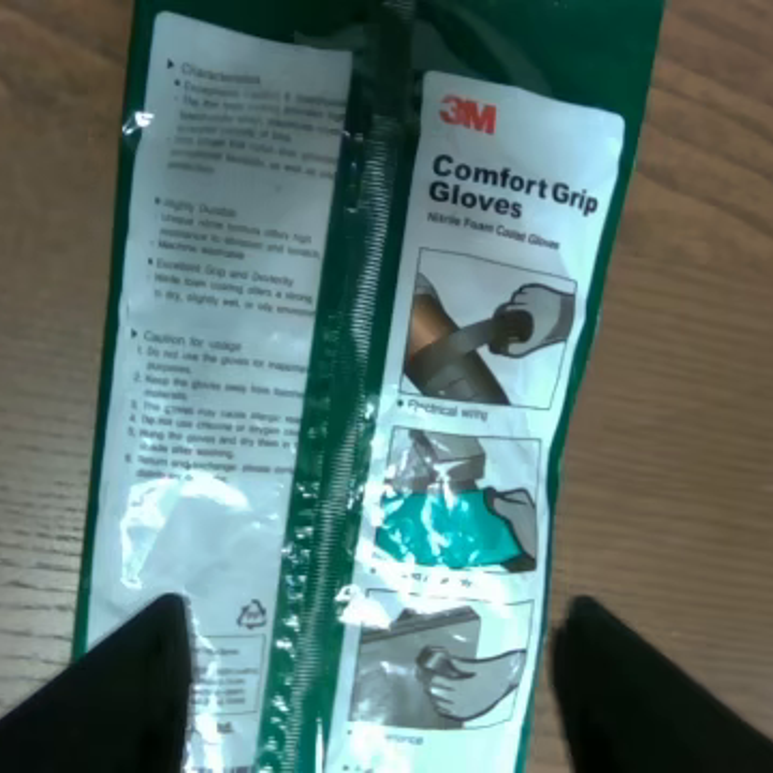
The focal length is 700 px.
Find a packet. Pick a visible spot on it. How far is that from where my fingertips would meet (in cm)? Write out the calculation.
Where the fingertips would meet: at (360, 635), depth ≈ 9.5 cm
Packet: at (378, 142), depth ≈ 18.1 cm
Ahead = object depth - fingertip depth = 18.1 - 9.5 = 8.6 cm
Right of the fingertips ≈ 0.4 cm
Down from the fingertips ≈ -9.8 cm
Total distance = √(ahead² + right² + down²) = √(8.6² + 0.4² + (-9.8)²) = 13.0 cm
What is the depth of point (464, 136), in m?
0.185
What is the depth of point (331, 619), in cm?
19.4
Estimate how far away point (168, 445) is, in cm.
18.2
